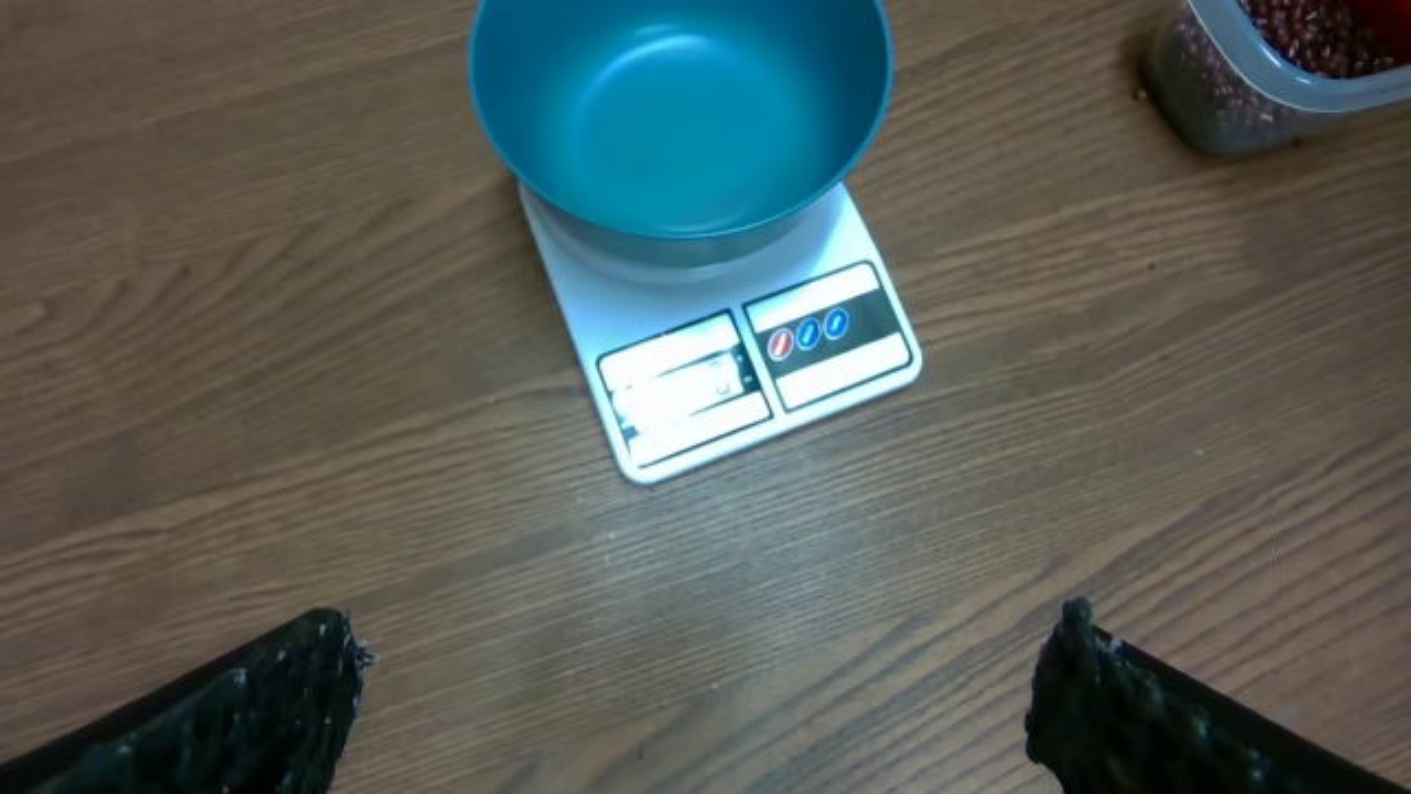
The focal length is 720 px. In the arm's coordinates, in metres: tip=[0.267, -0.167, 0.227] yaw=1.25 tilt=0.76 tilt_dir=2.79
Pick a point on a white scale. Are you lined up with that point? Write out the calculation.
White scale: at (733, 349)
Spot straight below the gripper: (685, 631)
Error right in the picture: about 0.019 m
Error up in the picture: about 0.126 m
Picture right, in the arm's axes = (cos(yaw), sin(yaw)) = (cos(1.25), sin(1.25)) = (0.315, 0.949)
Picture up, in the arm's axes = (-sin(yaw), cos(yaw)) = (-0.949, 0.315)
Move = error right * picture right + error up * picture up = 0.019 * (0.315, 0.949) + 0.126 * (-0.949, 0.315) = (-0.114, 0.058) m
Target = tip + move = (0.267, -0.167) + (-0.114, 0.058) = (0.153, -0.109) m
Distance to move = sqrt((-0.114)^2 + 0.058^2) = 0.128 m
Lined up (within 0.02 m)? 0.128 >= 0.02, so no
